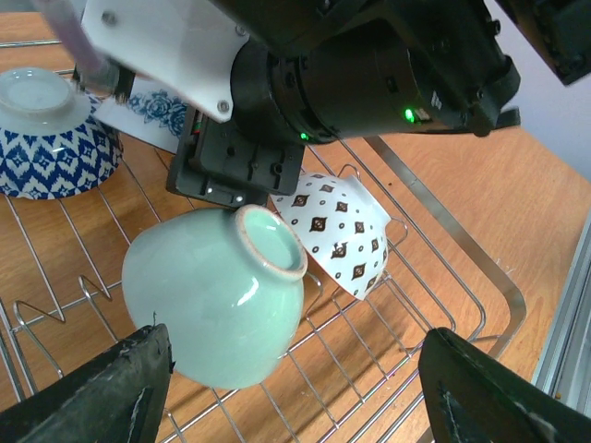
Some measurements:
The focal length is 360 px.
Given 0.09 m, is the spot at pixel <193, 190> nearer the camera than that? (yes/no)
no
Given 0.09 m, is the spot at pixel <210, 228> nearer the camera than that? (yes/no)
no
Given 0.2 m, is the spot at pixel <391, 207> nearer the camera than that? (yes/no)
no
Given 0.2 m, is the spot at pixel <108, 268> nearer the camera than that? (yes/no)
no
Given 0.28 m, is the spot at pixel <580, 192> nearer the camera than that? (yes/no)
no
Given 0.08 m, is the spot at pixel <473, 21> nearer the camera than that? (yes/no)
no
